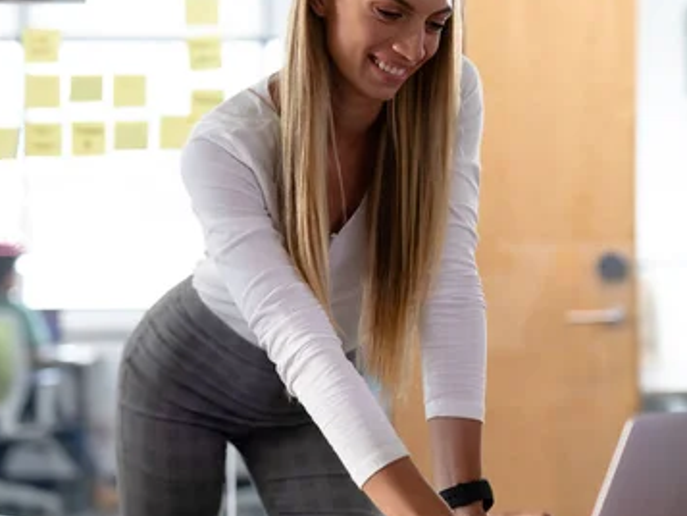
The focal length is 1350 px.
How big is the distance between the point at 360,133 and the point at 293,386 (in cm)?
44

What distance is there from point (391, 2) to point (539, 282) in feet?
5.93

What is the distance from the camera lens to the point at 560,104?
3.30 meters

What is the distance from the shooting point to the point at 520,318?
10.7 feet

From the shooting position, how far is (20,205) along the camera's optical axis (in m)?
3.34

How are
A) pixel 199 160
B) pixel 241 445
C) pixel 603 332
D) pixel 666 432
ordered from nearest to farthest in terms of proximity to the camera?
pixel 666 432
pixel 199 160
pixel 241 445
pixel 603 332

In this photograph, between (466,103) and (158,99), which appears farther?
(158,99)

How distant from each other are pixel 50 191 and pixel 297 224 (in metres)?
1.91

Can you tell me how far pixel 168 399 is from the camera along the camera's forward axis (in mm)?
1824

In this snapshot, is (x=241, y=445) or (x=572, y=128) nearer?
(x=241, y=445)

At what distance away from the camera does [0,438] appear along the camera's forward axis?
360 cm

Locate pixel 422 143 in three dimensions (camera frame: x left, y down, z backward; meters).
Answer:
(-0.10, -0.14, -1.68)

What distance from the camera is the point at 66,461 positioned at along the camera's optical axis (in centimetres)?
364

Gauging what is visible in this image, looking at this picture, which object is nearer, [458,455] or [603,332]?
[458,455]

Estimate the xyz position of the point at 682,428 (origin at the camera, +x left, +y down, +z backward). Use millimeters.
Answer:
(-262, 132, -1050)

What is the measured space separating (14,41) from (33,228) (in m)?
0.47

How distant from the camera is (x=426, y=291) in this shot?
1670 mm

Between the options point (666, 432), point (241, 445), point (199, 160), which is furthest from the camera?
point (241, 445)

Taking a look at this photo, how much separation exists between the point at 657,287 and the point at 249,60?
1.15 meters

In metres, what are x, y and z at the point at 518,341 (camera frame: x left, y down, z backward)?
(-0.42, 0.20, -3.28)

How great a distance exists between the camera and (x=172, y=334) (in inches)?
72.5

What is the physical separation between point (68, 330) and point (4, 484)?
1.84ft

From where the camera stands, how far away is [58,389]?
3639 mm
